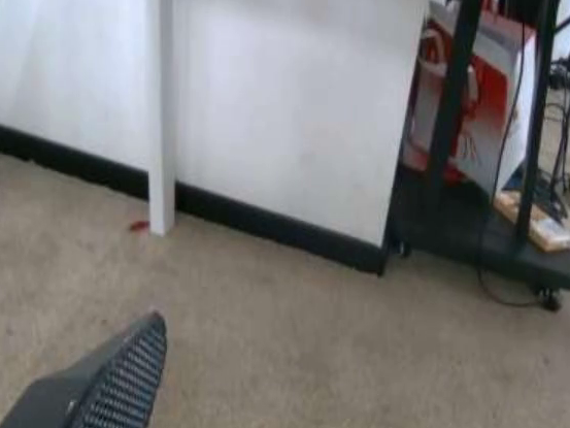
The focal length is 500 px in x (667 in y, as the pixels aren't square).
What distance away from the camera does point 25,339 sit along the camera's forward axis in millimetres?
734

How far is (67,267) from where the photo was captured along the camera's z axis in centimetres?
87.3

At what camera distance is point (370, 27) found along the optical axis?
85.9cm

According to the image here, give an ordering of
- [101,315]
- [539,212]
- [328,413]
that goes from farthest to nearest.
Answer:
1. [539,212]
2. [101,315]
3. [328,413]

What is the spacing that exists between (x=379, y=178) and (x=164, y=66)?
0.41 m

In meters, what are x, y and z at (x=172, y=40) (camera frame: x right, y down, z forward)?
(-0.189, -0.219, 0.894)

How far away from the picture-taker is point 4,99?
1.08 m

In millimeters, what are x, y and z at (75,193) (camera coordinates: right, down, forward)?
(-417, -27, 1047)

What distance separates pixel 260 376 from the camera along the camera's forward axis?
74.1cm

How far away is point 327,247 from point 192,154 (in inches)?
11.81

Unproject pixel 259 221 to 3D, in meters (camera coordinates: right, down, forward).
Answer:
(-0.048, 0.015, 1.020)

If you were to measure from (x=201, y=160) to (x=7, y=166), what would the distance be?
413 mm

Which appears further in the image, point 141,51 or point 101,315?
point 141,51

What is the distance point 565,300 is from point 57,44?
1.11 metres

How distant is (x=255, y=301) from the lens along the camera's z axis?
34.32 inches

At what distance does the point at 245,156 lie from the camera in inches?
38.94

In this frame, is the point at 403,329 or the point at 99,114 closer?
the point at 403,329

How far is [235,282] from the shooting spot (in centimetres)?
91.0

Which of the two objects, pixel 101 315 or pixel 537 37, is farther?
pixel 537 37

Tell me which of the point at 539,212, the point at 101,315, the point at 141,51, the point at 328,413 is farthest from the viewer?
the point at 539,212

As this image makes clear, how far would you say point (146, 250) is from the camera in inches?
37.05

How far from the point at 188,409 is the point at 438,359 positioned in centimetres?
42.2

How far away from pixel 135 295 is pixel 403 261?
0.54 metres
